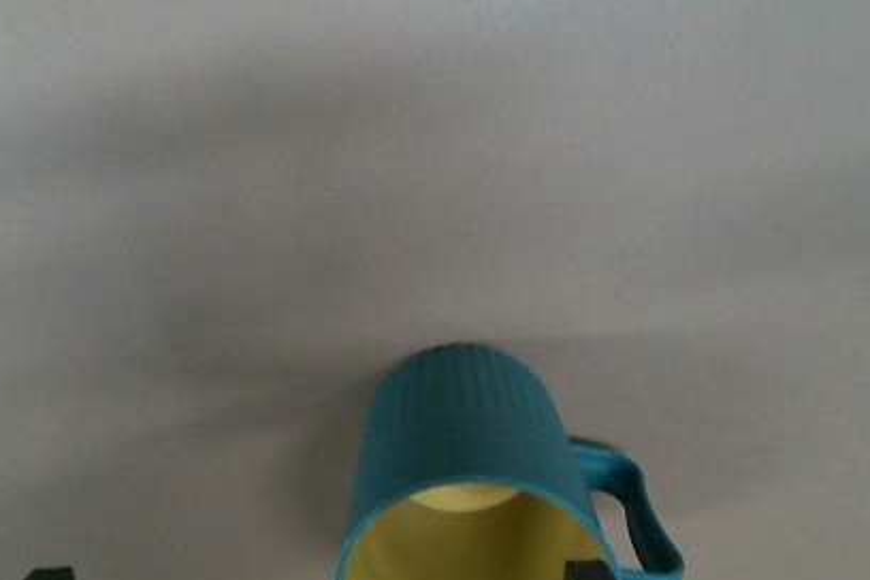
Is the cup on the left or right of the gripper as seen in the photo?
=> Right, judging by the image.
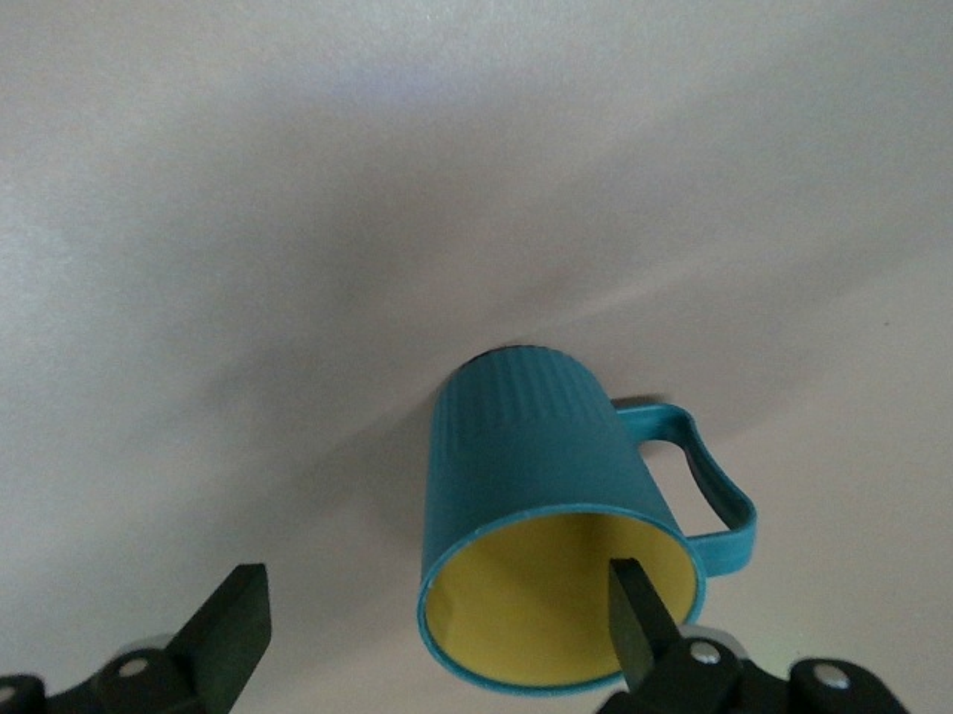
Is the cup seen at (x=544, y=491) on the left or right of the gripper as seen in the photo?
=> Right, judging by the image.
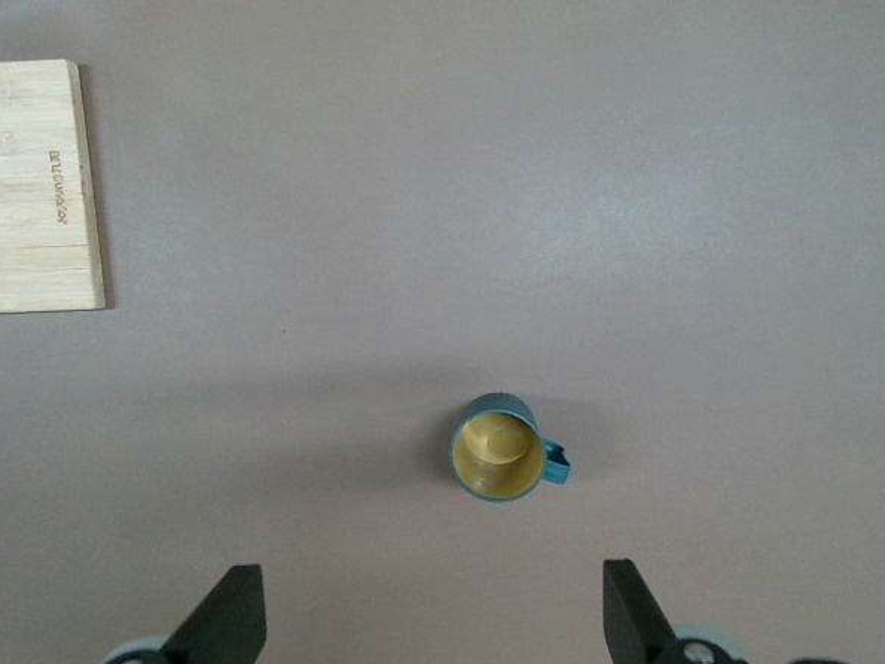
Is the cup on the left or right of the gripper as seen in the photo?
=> Right, judging by the image.
